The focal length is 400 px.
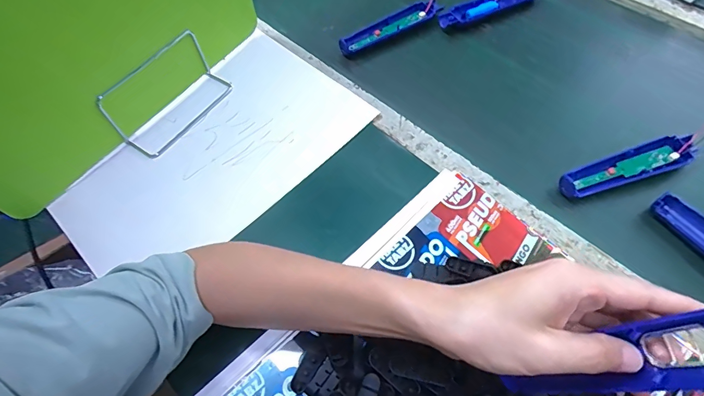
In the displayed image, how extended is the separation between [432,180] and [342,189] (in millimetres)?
105

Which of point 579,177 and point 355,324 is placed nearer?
point 355,324

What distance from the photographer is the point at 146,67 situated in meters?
0.499

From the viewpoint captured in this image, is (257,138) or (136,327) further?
(257,138)

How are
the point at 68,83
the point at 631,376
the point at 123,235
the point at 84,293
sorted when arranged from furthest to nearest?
the point at 123,235
the point at 68,83
the point at 84,293
the point at 631,376

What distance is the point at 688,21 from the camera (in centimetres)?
59.3

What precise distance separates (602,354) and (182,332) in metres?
0.288

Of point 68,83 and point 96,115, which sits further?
point 96,115

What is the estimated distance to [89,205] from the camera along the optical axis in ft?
1.573

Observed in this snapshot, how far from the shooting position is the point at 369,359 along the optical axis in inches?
13.00

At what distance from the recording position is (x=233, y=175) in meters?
0.508

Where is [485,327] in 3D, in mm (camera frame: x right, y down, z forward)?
(76, 74, 230)

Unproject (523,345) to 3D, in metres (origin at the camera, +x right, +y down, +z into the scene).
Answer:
(0.097, 0.083, 0.226)

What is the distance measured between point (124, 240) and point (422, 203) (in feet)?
1.224

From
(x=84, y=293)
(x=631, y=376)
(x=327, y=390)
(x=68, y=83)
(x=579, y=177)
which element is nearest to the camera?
(x=631, y=376)

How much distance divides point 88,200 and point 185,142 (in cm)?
13.0

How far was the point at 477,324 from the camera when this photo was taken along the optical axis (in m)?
0.231

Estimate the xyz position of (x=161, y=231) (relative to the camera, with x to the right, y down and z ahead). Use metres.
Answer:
(-0.249, 0.043, 0.523)

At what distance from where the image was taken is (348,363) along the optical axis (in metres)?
0.333

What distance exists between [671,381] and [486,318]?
10.3 centimetres

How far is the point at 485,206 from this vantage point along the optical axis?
43.0 cm

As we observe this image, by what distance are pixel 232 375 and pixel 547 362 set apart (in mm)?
270

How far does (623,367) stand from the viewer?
233 mm
